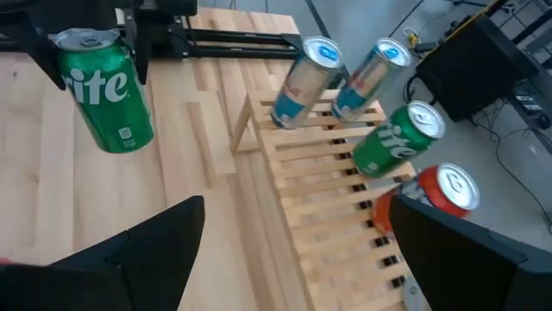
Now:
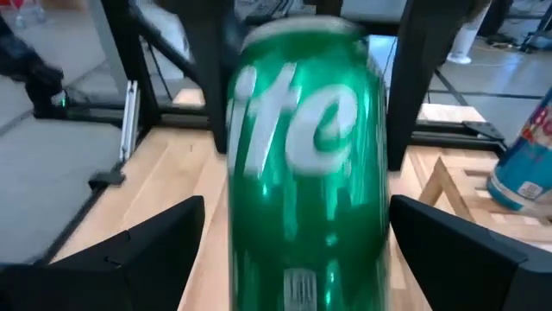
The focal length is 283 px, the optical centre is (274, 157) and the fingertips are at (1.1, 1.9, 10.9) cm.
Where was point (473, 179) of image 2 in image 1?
[265, 107]
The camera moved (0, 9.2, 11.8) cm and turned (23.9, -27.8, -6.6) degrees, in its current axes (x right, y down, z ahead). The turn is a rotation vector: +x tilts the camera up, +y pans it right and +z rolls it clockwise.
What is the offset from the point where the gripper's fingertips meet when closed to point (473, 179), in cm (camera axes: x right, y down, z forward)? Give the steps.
Same point in image 1: (265, 107)
Lens distortion: small
Corrected for the turn = (265, 107) rotated by (-23.9, 27.8, 6.6) degrees = (414, 239)
Shift in y = 239 - 179 = 60 px
Pixels from centre = 239 - 157 = 82 px
Depth = (focal length * move down - pixels from centre * move ahead) / shift = (283 * 9.2 - 82 * 11.8) / 60 = (2603.6 - 967.6) / 60 = 1636 / 60 = 27.3 cm
Right of the camera: about 19.5 cm
Down from the camera: about 2.1 cm
From the fingertips = (right, down, depth) - fingertips = (19.5, 2.1, 27.3) - (1.1, 1.9, 10.9) = (18.4, 0.2, 16.4) cm
Between the fingers? no
